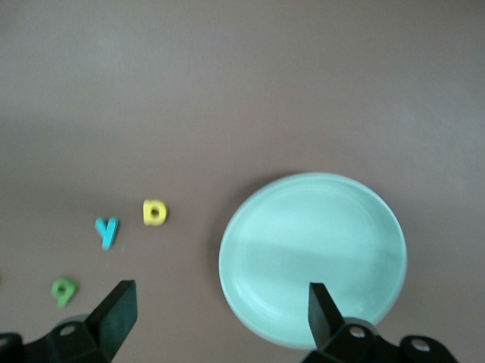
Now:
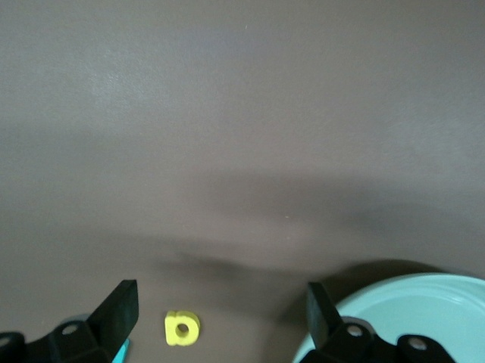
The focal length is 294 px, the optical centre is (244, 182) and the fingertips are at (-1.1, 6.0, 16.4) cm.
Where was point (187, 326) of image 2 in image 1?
[158, 211]
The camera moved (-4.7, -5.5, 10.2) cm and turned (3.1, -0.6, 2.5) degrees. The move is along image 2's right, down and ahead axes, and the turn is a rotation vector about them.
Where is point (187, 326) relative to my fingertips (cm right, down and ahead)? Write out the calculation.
Match in image 1: (158, 211)
Lens distortion: small
Corrected for the turn = (158, 211) rotated by (-3.1, 0.6, -2.5) degrees = (162, 231)
Parallax in y = 231 - 326 = -95 px
Pixels from centre = 231 - 182 = 49 px
Depth = (focal length × move down - pixels from centre × move ahead) / parallax = (294 × (-5.5) - 49 × 10.2) / (-95) = (-1617 - 499.8) / (-95) = -2116.8 / (-95) = 22.3 cm
Right of the camera = (x - centre x) × depth / focal length = (187 - 244) × 22.3 / 294 = -4.3 cm
Down from the camera = (y - centre y) × depth / focal length = (326 - 182) × 22.3 / 294 = 10.9 cm
Offset = (right, down, depth) - fingertips = (-4.3, 10.9, 22.3) - (-1.1, 6.0, 16.4) = (-3.2, 4.9, 5.9) cm
Between the fingers? no
